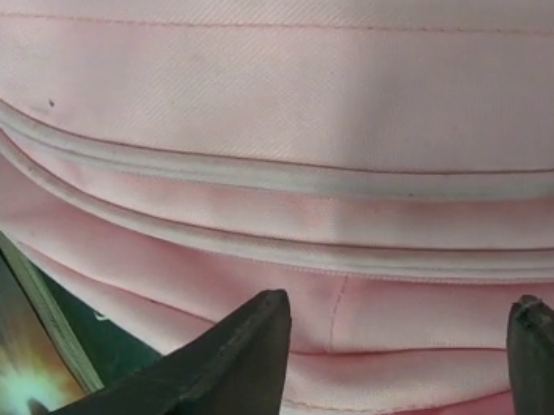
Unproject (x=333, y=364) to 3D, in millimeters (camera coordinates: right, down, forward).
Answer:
(16, 42, 182)

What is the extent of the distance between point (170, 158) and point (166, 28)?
0.031m

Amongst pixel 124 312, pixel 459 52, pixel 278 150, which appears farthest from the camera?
pixel 124 312

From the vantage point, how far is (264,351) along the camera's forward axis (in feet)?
0.420

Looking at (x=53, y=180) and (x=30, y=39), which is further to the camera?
(x=53, y=180)

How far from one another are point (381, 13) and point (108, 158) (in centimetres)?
8.2

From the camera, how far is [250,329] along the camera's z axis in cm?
11.9

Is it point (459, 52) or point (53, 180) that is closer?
point (459, 52)

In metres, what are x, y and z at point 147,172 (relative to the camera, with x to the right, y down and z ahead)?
(-0.031, -0.009, 0.176)

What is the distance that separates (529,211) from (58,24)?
0.120m

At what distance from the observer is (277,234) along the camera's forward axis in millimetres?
183

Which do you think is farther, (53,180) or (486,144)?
(53,180)

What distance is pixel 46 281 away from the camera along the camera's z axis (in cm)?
33.9

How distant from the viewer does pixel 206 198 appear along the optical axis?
187mm

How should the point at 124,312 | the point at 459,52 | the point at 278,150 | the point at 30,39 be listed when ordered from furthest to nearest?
the point at 124,312 → the point at 30,39 → the point at 278,150 → the point at 459,52

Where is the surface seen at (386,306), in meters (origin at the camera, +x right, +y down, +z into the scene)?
(0.030, 0.027, 0.179)

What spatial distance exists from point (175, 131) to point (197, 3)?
0.032 meters

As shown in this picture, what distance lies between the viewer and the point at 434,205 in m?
0.158

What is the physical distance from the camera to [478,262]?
159mm

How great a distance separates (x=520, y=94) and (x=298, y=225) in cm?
7.2

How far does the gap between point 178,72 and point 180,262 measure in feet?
0.212

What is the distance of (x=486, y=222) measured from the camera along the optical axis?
155mm

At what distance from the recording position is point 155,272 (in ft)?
0.675
